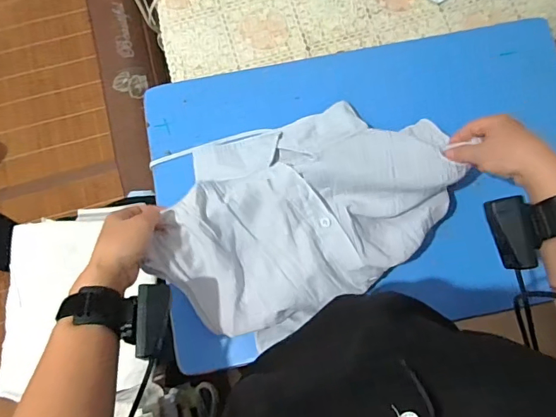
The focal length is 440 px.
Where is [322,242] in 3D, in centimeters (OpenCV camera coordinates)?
(5.4, 4.1, 53.2)

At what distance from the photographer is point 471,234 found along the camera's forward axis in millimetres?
586

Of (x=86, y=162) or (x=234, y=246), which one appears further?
(x=86, y=162)

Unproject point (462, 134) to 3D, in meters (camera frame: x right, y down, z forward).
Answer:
(0.220, -0.088, 0.513)

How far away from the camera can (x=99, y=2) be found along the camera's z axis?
1.08 m

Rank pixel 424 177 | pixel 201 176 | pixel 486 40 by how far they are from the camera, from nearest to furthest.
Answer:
1. pixel 424 177
2. pixel 201 176
3. pixel 486 40

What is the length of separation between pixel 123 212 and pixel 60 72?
73.4cm

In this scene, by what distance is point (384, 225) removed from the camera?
54.3 centimetres

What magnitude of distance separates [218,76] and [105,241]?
0.32 m

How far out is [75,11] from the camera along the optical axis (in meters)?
1.10

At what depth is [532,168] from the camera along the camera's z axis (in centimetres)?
41.0

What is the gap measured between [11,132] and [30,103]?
3.03 inches

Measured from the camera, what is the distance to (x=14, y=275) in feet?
2.41

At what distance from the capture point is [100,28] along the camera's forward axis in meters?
1.07

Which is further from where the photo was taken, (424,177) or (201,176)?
(201,176)

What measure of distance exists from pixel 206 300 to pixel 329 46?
41.2 cm

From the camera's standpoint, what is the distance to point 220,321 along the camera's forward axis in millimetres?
530

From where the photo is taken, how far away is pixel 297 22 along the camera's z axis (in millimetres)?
675

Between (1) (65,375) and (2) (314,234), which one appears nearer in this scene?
(1) (65,375)

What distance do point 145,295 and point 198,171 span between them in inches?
8.04

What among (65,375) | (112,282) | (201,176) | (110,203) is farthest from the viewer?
(110,203)

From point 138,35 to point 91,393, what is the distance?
2.988 ft

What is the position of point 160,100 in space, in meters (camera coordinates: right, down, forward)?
(-0.164, -0.152, 0.632)
